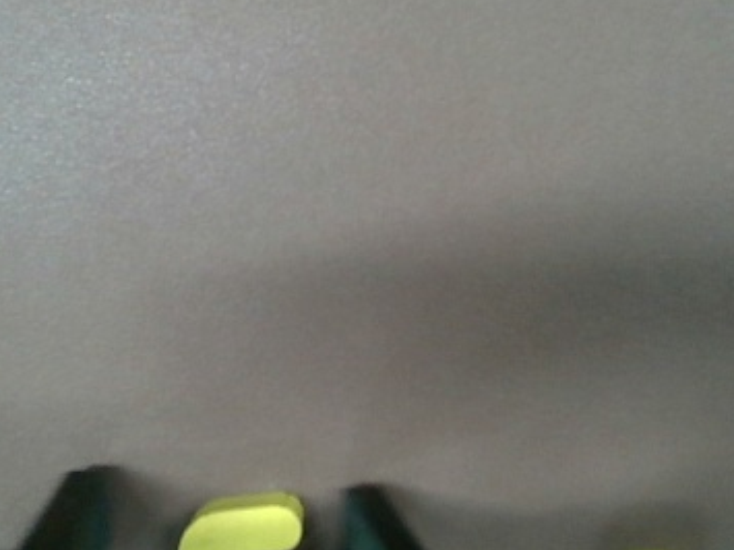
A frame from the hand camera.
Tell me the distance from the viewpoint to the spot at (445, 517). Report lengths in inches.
Estimated at 6.1 inches.

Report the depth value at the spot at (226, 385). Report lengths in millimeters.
It's roughly 153 millimeters from the lens.

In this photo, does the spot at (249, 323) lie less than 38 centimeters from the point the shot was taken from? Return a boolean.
True

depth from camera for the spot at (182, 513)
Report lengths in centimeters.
The camera is 15.6 centimeters from the spot at (182, 513).

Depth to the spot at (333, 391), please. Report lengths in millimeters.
153 millimeters from the camera.

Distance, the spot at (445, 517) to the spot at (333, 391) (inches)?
roughly 1.2 inches

